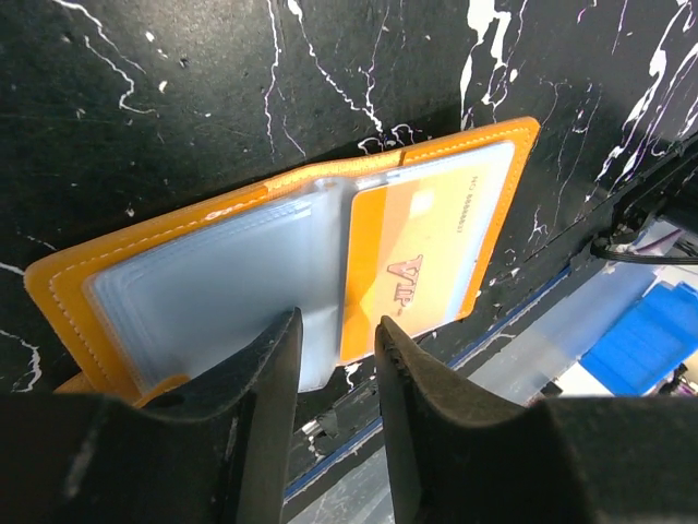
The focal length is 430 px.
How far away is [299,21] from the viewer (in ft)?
0.308

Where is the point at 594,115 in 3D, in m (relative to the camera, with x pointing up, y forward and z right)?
(0.075, 0.213, 0.128)

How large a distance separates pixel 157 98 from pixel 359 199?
0.059 meters

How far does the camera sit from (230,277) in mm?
116

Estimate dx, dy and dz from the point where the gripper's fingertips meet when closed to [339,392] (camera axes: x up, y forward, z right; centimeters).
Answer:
(-4.8, 7.7, 0.1)

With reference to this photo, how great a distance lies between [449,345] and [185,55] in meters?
0.257

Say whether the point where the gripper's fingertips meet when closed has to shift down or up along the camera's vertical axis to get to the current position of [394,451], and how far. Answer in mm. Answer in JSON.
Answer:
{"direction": "down", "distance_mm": 24}

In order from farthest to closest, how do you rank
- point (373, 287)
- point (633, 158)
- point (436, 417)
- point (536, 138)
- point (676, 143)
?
point (676, 143) > point (633, 158) > point (536, 138) > point (373, 287) > point (436, 417)

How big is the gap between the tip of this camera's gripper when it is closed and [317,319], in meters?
0.006

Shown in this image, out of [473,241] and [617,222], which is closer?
[473,241]

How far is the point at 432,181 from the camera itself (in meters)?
0.133

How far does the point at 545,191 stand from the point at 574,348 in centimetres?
56.1

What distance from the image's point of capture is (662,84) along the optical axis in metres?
0.244

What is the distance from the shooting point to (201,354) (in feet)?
0.408

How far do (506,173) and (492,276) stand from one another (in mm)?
128

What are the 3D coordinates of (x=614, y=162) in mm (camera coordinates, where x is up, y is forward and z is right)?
(66, 273, 176)

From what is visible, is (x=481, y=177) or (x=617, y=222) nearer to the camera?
(x=481, y=177)

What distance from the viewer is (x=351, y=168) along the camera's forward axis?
0.397 ft

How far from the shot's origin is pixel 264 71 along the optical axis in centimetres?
9.6

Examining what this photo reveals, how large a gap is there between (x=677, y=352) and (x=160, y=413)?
36.46 inches

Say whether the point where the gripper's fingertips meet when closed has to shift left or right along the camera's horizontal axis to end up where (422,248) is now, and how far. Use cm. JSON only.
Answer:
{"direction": "right", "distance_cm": 3.1}

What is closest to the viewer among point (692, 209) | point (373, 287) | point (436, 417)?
point (436, 417)

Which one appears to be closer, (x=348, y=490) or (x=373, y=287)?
(x=373, y=287)

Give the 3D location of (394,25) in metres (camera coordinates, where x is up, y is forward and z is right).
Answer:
(0.062, 0.110, 0.014)

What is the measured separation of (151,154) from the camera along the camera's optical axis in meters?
0.092

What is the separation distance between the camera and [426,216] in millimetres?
142
